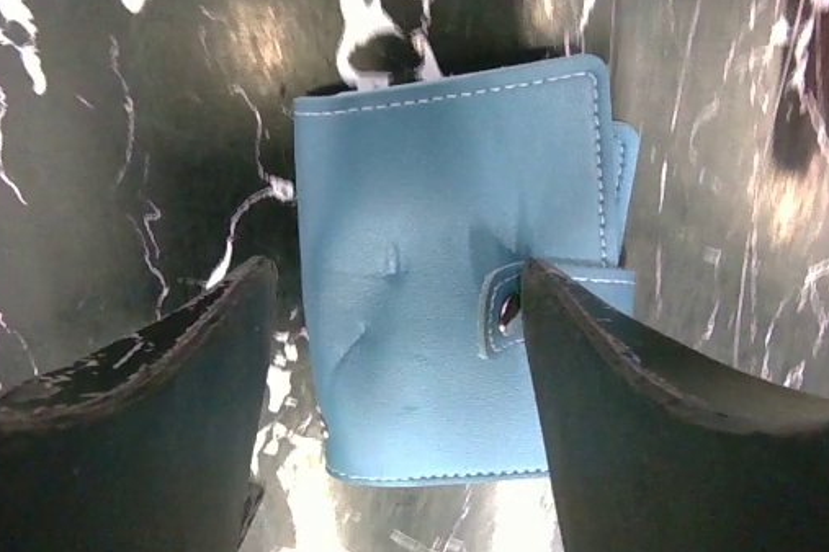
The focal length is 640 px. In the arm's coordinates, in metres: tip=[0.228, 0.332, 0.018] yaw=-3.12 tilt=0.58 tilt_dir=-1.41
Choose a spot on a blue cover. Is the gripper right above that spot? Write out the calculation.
Blue cover: pixel (435, 185)
Going straight down, the gripper lands at: (399, 279)
Error right in the picture ≈ 0.008 m
Error up in the picture ≈ 0.023 m
Picture right, in the arm's axes = (cos(yaw), sin(yaw)) = (cos(-3.12), sin(-3.12)) = (-1.000, -0.022)
Picture up, in the arm's axes = (-sin(yaw), cos(yaw)) = (0.022, -1.000)
Move = error right * picture right + error up * picture up = 0.008 * (-1.000, -0.022) + 0.023 * (0.022, -1.000) = (-0.007, -0.023) m
New position = tip + move = (0.228, 0.332) + (-0.007, -0.023) = (0.221, 0.309) m
Distance to move = sqrt((-0.007)^2 + (-0.023)^2) = 0.024 m
Lined up (within 0.02 m)? 0.024 >= 0.02, so no
